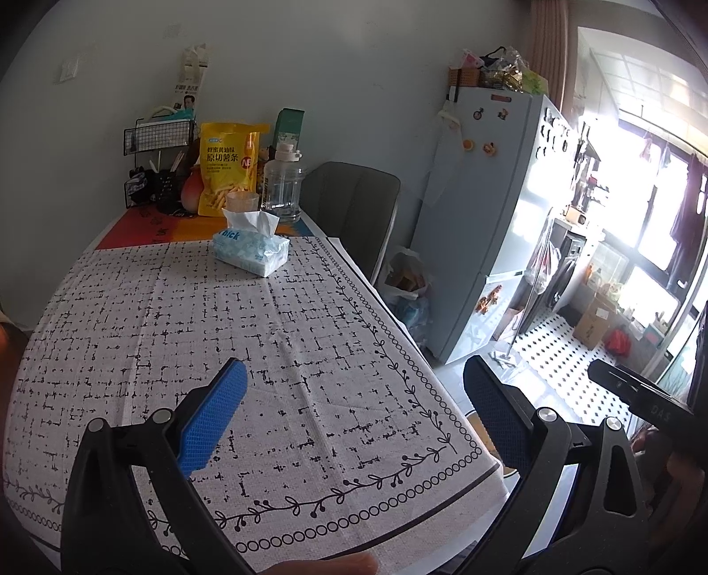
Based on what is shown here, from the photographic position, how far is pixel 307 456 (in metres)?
0.235

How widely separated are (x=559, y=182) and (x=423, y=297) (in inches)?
39.21

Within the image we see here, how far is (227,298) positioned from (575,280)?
2814 millimetres

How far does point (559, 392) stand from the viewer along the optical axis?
1303 mm

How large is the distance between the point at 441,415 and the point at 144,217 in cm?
90.7

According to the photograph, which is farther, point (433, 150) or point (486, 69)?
point (433, 150)

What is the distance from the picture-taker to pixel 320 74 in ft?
2.794

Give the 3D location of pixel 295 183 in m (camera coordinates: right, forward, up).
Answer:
(-0.159, 0.707, 0.277)

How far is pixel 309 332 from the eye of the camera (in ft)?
1.315

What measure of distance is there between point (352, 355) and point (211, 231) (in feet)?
1.661

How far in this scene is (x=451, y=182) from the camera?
3.926 feet

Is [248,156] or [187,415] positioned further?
[248,156]

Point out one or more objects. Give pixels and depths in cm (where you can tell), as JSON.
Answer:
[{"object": "yellow snack bag", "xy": [227, 166], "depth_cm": 67.0}, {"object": "table", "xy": [309, 336], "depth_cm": 39.2}, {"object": "tissue pack", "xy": [251, 250], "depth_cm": 48.8}, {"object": "clear jug", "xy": [282, 186]}, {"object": "wire rack", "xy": [156, 139]}]

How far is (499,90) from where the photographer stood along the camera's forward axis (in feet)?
2.765

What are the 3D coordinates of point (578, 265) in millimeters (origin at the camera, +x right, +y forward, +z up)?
(2020, 1818, 167)

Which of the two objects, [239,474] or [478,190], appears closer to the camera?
[239,474]

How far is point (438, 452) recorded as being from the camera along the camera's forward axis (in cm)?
26.0

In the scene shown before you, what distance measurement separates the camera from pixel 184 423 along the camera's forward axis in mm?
64
